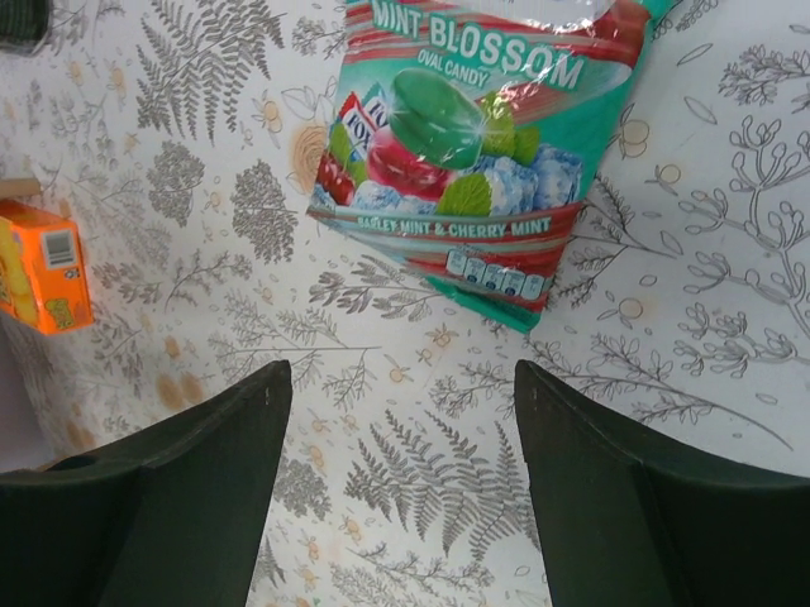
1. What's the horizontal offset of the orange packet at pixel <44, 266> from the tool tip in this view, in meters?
0.32 meters to the left, approximately.
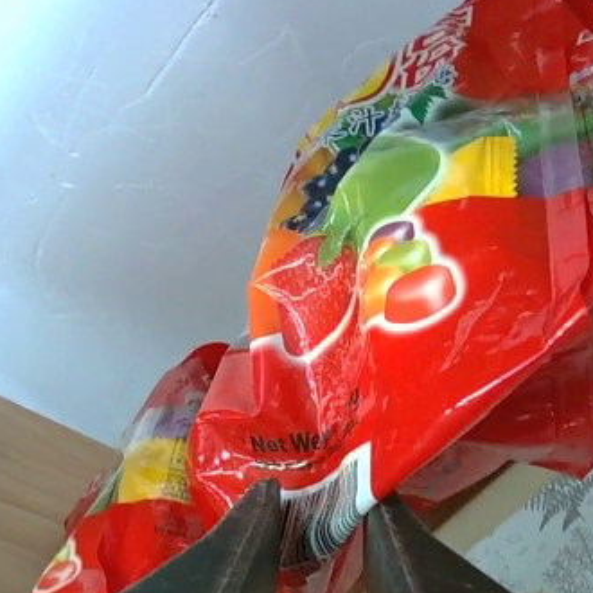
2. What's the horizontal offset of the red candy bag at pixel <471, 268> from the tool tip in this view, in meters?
0.03 meters to the right, approximately.
